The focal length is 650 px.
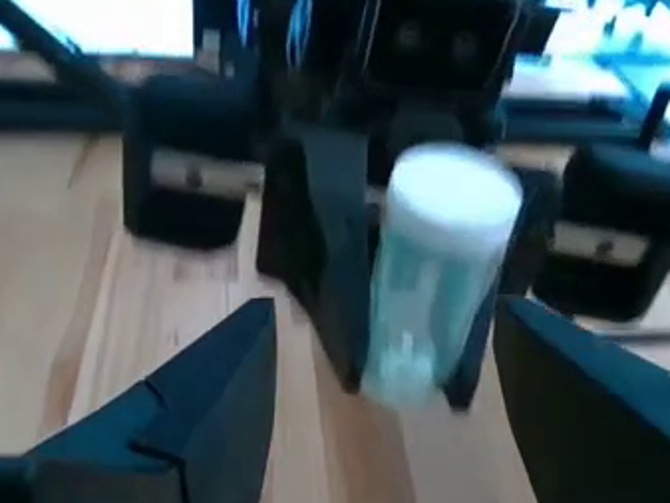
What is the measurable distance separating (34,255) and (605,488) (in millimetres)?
422

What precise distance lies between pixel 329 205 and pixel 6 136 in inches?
17.91

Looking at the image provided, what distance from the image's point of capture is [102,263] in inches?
16.89

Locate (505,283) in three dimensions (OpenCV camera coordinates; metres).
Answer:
(0.047, 0.008, 0.178)

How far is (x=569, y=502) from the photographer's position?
3.26 inches

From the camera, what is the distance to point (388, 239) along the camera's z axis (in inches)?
5.17

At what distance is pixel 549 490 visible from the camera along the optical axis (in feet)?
0.288

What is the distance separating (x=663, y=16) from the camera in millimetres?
3173

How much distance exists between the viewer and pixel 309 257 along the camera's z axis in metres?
0.181

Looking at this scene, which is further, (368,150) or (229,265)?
(229,265)

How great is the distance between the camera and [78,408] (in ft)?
1.126

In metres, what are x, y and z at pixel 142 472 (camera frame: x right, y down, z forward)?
(-0.015, 0.017, 0.051)

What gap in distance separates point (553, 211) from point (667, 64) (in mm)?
3267

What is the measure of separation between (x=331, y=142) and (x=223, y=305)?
0.237 m

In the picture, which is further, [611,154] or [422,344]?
[611,154]

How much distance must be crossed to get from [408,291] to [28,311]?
327 mm

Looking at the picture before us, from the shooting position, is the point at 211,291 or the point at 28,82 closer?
the point at 211,291

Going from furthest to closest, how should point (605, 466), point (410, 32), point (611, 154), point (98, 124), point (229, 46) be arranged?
point (229, 46) → point (98, 124) → point (611, 154) → point (410, 32) → point (605, 466)

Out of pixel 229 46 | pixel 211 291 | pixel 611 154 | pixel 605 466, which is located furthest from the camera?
pixel 229 46

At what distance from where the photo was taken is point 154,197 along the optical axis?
21.2 centimetres

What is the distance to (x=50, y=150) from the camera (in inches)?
20.51

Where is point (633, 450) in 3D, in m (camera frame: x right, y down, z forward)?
(0.031, 0.021, 0.068)
